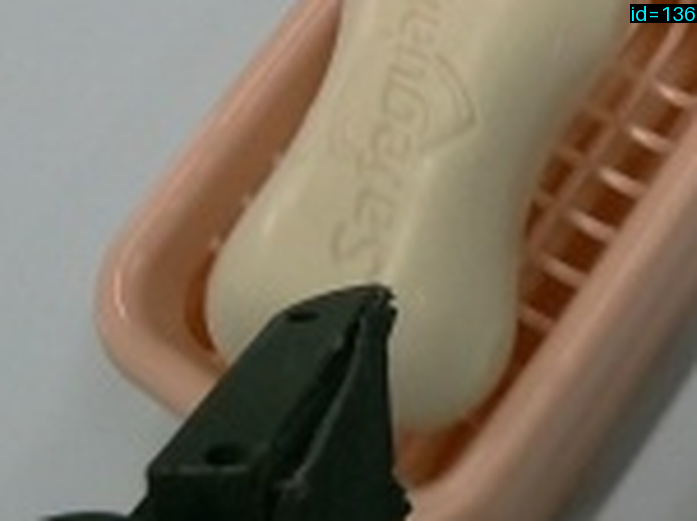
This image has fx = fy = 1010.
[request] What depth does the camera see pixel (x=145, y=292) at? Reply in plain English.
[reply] The camera sees pixel (x=145, y=292) at a depth of 177 mm.
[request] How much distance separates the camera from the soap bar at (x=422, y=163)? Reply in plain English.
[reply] From the viewpoint of this photo, the soap bar at (x=422, y=163) is 152 mm away.
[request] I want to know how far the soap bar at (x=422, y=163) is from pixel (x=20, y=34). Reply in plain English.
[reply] Taking depth into account, the soap bar at (x=422, y=163) and pixel (x=20, y=34) are 146 mm apart.
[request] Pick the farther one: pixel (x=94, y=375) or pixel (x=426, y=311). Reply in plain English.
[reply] From the camera's viewpoint, the farther of pixel (x=94, y=375) and pixel (x=426, y=311) is pixel (x=94, y=375).
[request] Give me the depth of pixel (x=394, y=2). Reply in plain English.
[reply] The distance from the camera to pixel (x=394, y=2) comes out to 162 mm.
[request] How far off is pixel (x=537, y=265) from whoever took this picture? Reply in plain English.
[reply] From the lens, pixel (x=537, y=265) is about 162 mm away.
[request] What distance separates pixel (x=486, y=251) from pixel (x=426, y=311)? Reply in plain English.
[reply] Pixel (x=426, y=311) lies at a distance from pixel (x=486, y=251) of about 13 mm.
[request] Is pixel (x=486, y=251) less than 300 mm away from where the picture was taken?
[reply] Yes.
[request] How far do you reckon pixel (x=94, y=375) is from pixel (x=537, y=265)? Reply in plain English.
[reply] The Euclidean distance from pixel (x=94, y=375) to pixel (x=537, y=265) measures 101 mm.
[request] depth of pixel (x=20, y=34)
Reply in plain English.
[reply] Pixel (x=20, y=34) has a depth from the camera of 263 mm.
